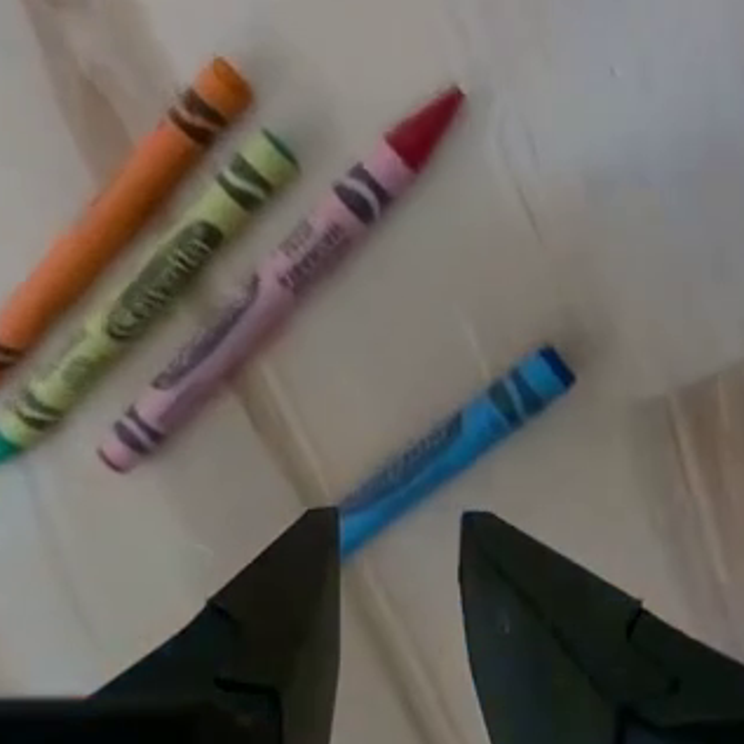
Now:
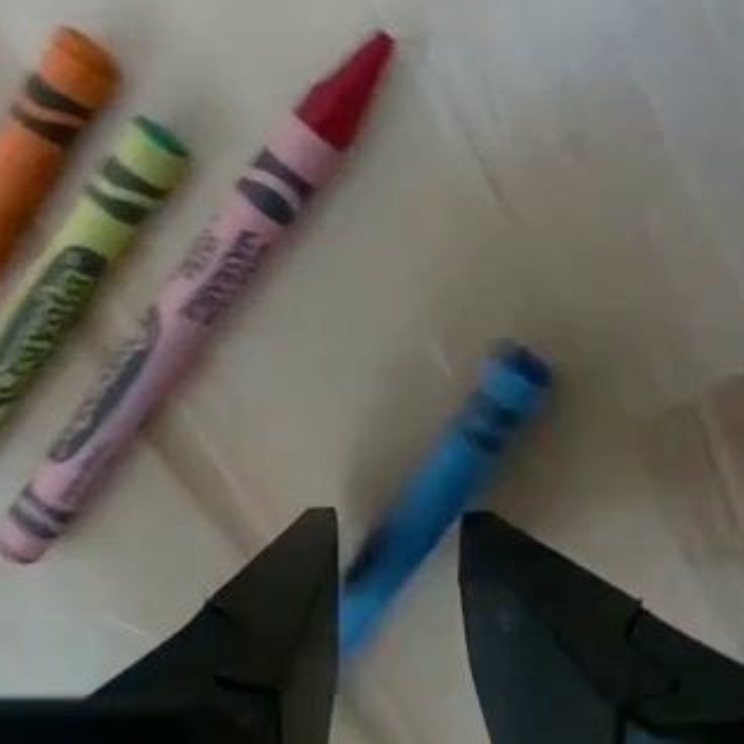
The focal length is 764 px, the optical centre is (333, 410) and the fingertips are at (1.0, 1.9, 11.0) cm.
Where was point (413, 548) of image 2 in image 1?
[428, 481]
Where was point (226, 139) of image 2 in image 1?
[327, 153]
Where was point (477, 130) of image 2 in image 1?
[520, 168]
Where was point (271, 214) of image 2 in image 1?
[357, 213]
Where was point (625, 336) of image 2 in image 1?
[618, 339]
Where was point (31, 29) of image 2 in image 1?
[189, 57]
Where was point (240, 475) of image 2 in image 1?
[302, 421]
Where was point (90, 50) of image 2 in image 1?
[232, 76]
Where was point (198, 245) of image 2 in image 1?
[297, 231]
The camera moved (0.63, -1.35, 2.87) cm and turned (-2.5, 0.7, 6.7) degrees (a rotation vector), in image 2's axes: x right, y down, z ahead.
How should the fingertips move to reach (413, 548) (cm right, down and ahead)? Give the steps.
In image 1: (428, 481)
Lens distortion: small
Corrected for the turn = (428, 481) rotated by (2.5, -0.7, -6.7) degrees = (424, 437)
Shift in y = 437 − 548 = -111 px
Pixels from centre = 437 − 410 = 27 px
Depth = (focal length × move down − pixels from centre × move ahead) / shift = (764 × (-1.35) − 27 × 2.87) / (-111) = (-1031.4 − 77.49) / (-111) = -1108.89 / (-111) = 10.0 cm
Right of the camera = (x − centre x) × depth / focal length = (413 − 333) × 10.0 / 764 = 1.0 cm
Down from the camera = (y − centre y) × depth / focal length = (548 − 410) × 10.0 / 764 = 1.8 cm
Offset = (right, down, depth) − fingertips = (1.0, 1.8, 10.0) − (1.0, 1.9, 11.0) = (0.0, -0.1, -1.0) cm
If I closed now, would that point be between the fingertips? yes
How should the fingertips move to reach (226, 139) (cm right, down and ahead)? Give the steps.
In image 1: (327, 153)
Lens distortion: small
Corrected for the turn = (327, 153) rotated by (2.5, -0.7, -6.7) degrees = (285, 118)
Shift in x = 285 − 226 = 59 px
Pixels from centre = 285 − 333 = -48 px
Depth = (focal length × move right − pixels from centre × move ahead) / shift = (764 × 0.63 − (-48) × 2.87) / 59 = (481.32 − (-137.76)) / 59 = 619.08 / 59 = 10.5 cm
Right of the camera = (x − centre x) × depth / focal length = (226 − 333) × 10.5 / 764 = -1.5 cm
Down from the camera = (y − centre y) × depth / focal length = (139 − 410) × 10.5 / 764 = -3.7 cm
Offset = (right, down, depth) − fingertips = (-1.5, -3.7, 10.5) − (1.0, 1.9, 11.0) = (-2.5, -5.6, -0.5) cm
If I closed now, would that point be between the fingertips? no
